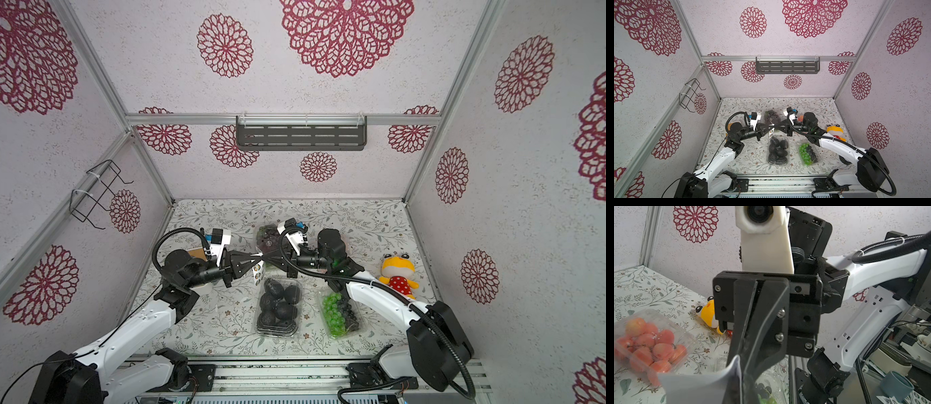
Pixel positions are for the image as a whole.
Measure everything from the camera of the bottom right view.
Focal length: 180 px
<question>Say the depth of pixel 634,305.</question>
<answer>51cm</answer>
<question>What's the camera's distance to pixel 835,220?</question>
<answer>65cm</answer>
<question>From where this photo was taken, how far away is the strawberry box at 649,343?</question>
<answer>37cm</answer>
